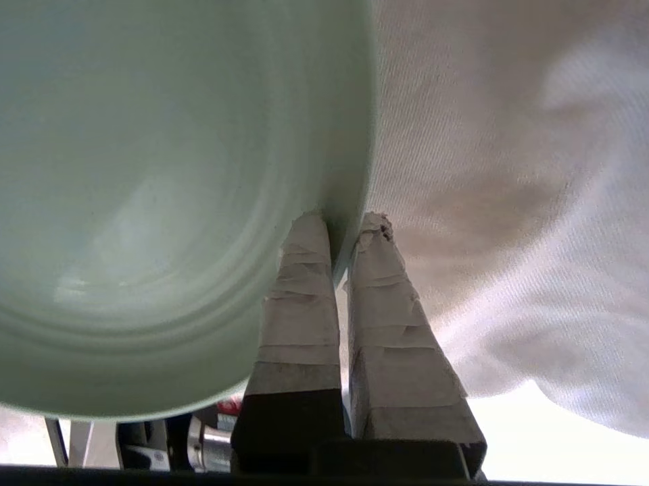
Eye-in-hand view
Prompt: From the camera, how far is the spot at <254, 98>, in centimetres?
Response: 16.6

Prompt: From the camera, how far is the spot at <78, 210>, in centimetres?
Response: 19.4

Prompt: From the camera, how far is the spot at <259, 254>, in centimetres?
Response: 18.5

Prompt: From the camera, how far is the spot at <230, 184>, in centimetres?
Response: 18.4

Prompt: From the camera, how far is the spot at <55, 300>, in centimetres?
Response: 20.2

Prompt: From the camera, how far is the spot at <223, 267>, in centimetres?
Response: 19.5

